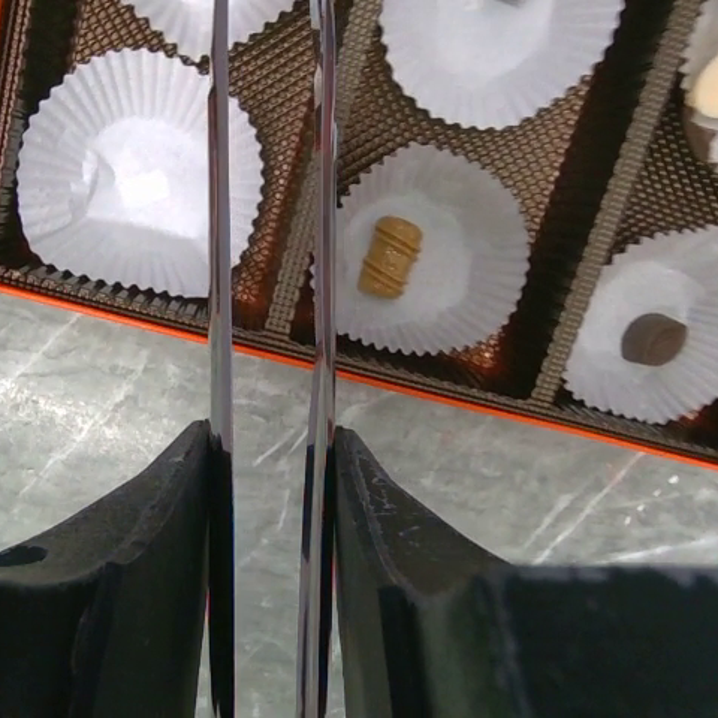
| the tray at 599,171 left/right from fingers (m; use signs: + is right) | 0.112 |
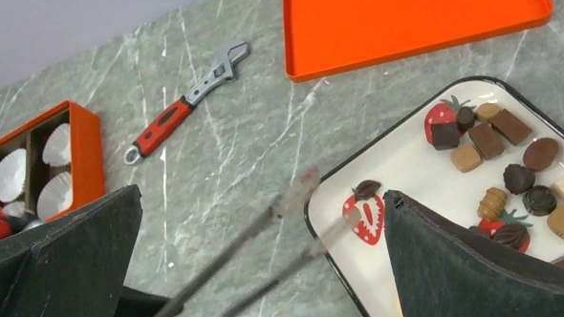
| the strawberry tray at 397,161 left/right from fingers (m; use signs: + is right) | 0.144 |
